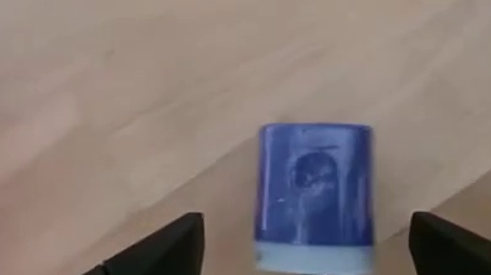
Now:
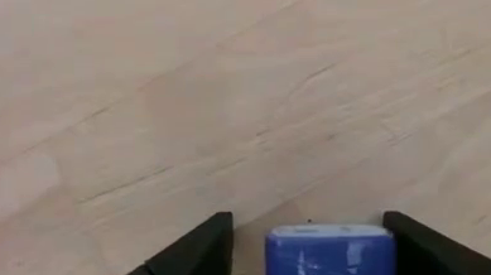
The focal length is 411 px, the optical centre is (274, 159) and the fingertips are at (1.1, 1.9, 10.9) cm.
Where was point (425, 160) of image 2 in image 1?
[406, 68]
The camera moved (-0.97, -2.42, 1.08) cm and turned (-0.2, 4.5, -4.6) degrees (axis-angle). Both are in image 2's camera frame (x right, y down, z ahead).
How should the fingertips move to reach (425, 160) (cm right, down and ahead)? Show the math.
Same point in image 1: (406, 68)
Lens distortion: small
Without the rotation = (406, 68) rotated by (0.2, -4.5, 4.6) degrees = (378, 78)
Shift in y = 78 − 160 = -82 px
Pixels from centre = 78 − 159 = -81 px
Depth = (focal length × move down − pixels from centre × move ahead) / shift = (411 × (-2.42) − (-81) × 1.08) / (-82) = (-994.62 − (-87.48)) / (-82) = -907.14 / (-82) = 11.1 cm
Right of the camera = (x − centre x) × depth / focal length = (425 − 274) × 11.1 / 411 = 4.1 cm
Down from the camera = (y − centre y) × depth / focal length = (160 − 159) × 11.1 / 411 = 0.0 cm
Offset = (right, down, depth) − fingertips = (4.1, 0.0, 11.1) − (1.1, 1.9, 10.9) = (3.0, -1.9, 0.2) cm
If I closed now, would that point be between the fingertips? maybe
